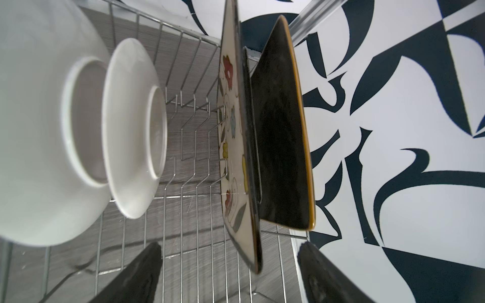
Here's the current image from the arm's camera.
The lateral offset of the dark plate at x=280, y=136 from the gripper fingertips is 55 mm right.
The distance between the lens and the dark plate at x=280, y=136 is 183 mm.
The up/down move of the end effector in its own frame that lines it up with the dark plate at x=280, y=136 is 20 mm up.
